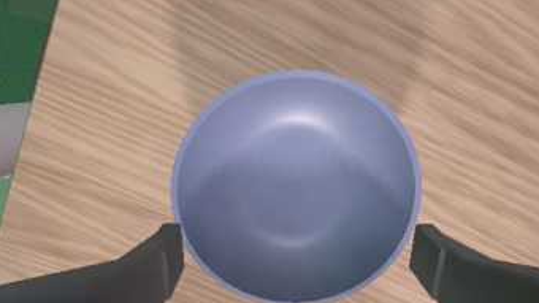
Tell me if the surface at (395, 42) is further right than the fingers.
Yes

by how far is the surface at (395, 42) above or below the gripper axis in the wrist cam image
Jog 7.2 centimeters up.

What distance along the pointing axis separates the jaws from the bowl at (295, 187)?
The bowl is 6.9 centimeters ahead.

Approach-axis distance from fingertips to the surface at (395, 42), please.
That'd be 7.3 centimeters.

